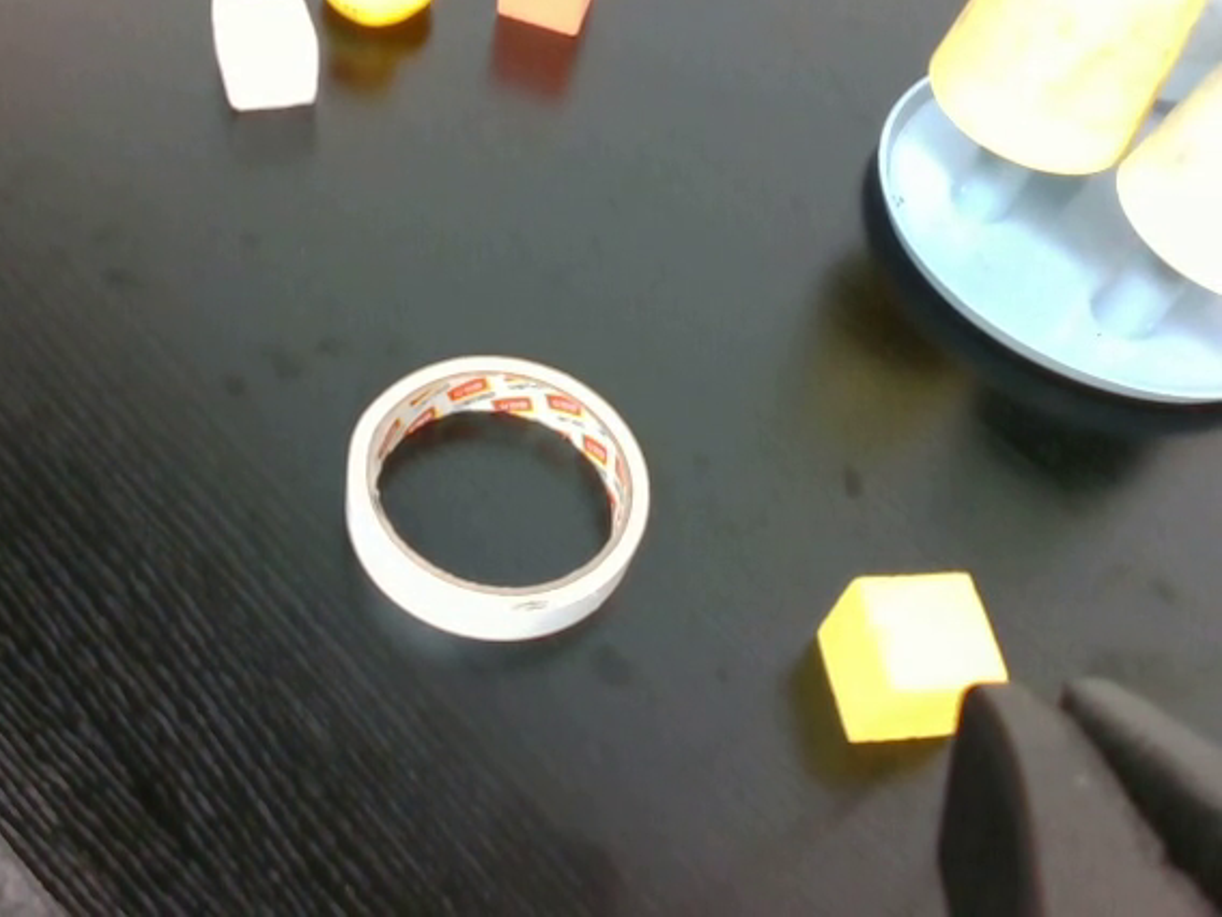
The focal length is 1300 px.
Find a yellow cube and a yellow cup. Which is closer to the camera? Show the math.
Yellow cube: pixel (908, 655), depth ≈ 34.3 cm
Yellow cup: pixel (1184, 203), depth ≈ 40.6 cm
Compare the depths: 34.3 < 40.6
Answer: yellow cube
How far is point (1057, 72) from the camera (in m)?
0.414
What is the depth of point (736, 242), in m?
0.466
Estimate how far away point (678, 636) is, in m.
0.371
